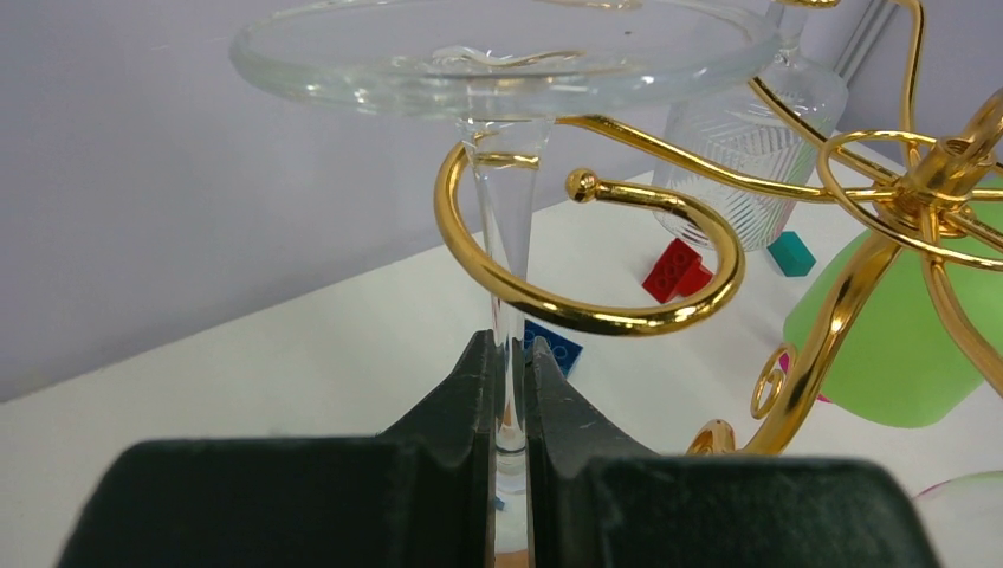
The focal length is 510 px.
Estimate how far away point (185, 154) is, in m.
0.37
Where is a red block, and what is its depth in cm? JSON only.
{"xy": [680, 257], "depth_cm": 51.7}
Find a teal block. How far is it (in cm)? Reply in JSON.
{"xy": [788, 251], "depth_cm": 57.5}
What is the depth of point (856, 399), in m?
0.24
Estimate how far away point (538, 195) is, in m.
0.62
